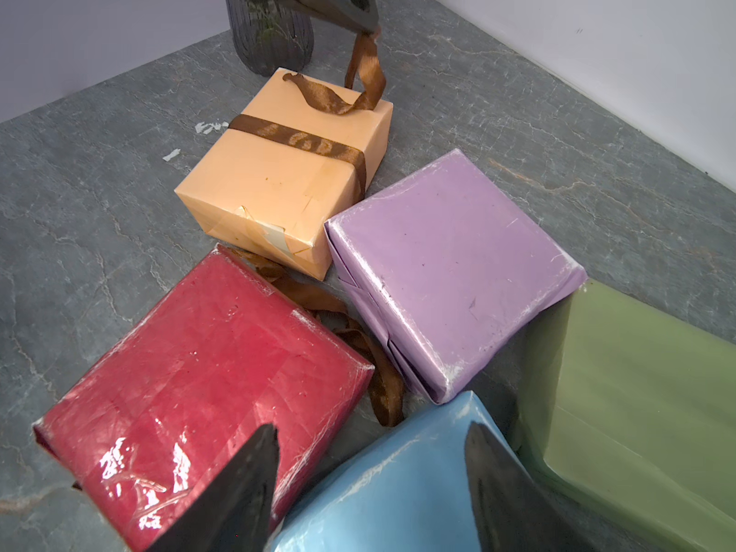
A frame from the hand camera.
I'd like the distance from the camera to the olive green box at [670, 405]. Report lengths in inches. Its depth is about 7.8in.
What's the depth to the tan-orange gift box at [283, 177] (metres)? Roughly 0.260m.
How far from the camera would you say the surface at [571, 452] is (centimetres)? It's about 18.5cm away.
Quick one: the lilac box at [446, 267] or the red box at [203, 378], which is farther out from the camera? The lilac box is the more distant one.
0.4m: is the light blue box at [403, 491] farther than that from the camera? no
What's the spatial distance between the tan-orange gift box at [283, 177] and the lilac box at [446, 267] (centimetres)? Roughly 15.2cm in a straight line.
